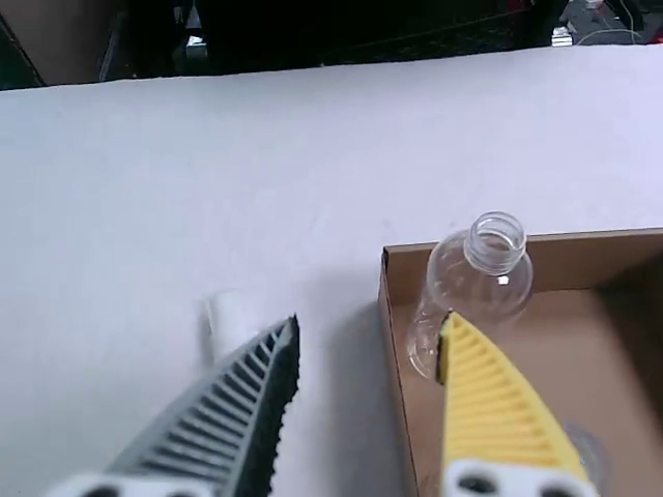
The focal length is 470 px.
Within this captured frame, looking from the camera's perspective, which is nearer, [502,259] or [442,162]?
[502,259]

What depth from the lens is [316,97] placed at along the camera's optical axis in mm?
385

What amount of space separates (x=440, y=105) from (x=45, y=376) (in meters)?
0.34

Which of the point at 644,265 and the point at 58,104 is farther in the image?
the point at 58,104

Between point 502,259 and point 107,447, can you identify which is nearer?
point 502,259

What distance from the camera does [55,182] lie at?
13.43 inches

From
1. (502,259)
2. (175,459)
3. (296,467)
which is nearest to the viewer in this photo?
(175,459)

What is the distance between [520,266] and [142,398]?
21.0cm

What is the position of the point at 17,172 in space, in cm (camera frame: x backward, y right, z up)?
(-34.7, -22.4, 5.2)

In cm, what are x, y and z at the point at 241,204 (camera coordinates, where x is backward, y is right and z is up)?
(-32.9, -5.6, 2.7)

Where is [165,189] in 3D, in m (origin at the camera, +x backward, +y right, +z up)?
(-0.336, -0.112, 0.038)

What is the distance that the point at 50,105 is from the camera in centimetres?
38.5

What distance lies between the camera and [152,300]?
0.961 feet

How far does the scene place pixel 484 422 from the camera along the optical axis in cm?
9.8

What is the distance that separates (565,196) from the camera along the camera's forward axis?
0.34 meters

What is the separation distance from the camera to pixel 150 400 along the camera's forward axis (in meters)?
0.26

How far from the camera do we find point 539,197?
1.103 feet

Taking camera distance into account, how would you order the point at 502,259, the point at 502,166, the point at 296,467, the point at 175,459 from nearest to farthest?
the point at 175,459 < the point at 502,259 < the point at 296,467 < the point at 502,166

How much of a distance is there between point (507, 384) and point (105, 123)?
1.190ft

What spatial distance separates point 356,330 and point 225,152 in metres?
0.17

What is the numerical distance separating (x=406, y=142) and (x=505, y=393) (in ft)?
0.92

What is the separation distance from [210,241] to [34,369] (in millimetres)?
124

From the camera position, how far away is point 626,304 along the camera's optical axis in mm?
291
